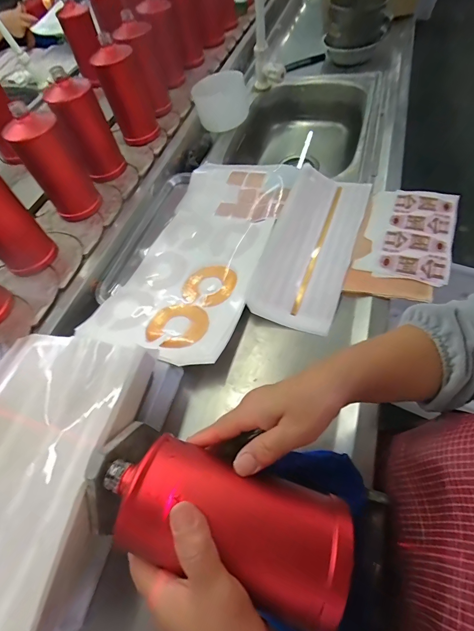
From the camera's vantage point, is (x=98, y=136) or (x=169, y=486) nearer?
(x=169, y=486)

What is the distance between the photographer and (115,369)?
397 mm

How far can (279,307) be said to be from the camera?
469 millimetres

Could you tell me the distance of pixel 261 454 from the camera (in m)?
0.25

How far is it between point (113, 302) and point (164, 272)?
0.10m

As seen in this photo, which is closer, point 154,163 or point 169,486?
point 169,486

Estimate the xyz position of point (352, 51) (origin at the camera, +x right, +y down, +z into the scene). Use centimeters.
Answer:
(29.1, -67.0, 81.4)

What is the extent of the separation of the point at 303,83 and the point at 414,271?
696mm

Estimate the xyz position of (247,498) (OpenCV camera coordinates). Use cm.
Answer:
(0.8, 14.1, 24.4)

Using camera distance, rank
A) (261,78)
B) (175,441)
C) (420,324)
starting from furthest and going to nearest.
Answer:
(261,78)
(420,324)
(175,441)

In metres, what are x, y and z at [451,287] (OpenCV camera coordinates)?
(0.635, -0.083, 0.948)

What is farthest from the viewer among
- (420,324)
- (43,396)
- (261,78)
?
(261,78)

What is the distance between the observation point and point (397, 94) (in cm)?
72.7

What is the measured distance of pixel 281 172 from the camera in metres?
0.62

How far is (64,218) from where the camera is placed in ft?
2.07

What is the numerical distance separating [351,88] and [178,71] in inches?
18.45

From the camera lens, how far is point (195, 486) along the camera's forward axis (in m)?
0.25

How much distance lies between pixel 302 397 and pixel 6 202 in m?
0.52

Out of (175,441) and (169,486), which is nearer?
(169,486)

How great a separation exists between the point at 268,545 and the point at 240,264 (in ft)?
1.27

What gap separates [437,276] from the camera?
449 mm

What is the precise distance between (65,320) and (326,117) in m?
0.92

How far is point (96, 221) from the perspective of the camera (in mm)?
626
